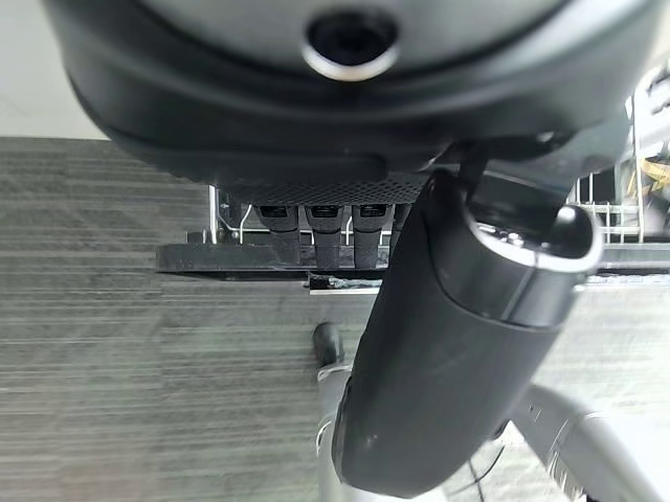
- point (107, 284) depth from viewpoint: 712 mm.
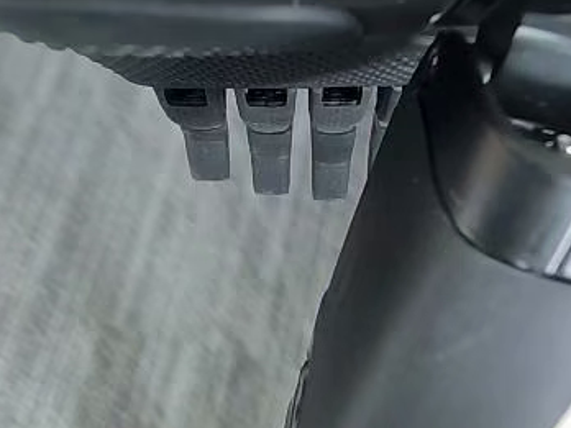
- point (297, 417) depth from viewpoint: 98 mm.
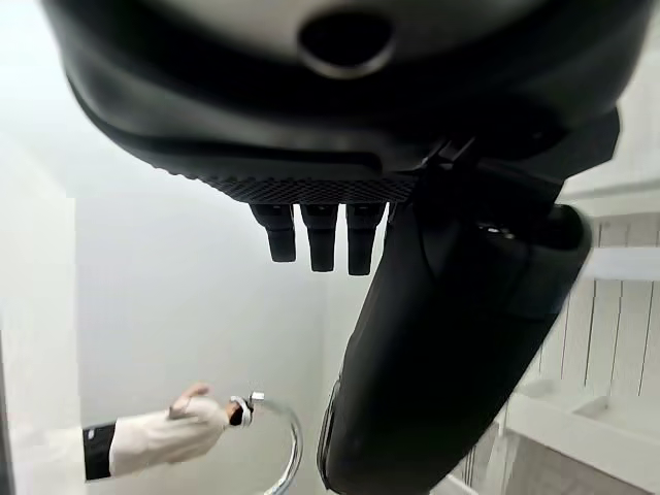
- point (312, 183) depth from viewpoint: 76 mm.
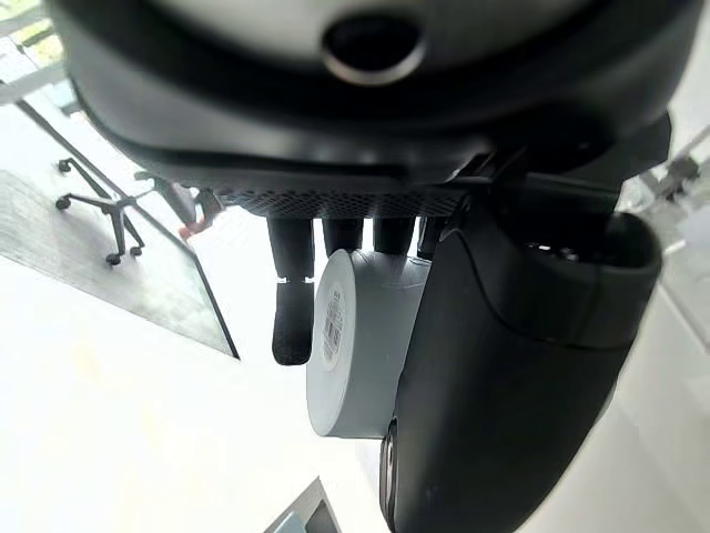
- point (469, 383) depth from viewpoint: 71 mm.
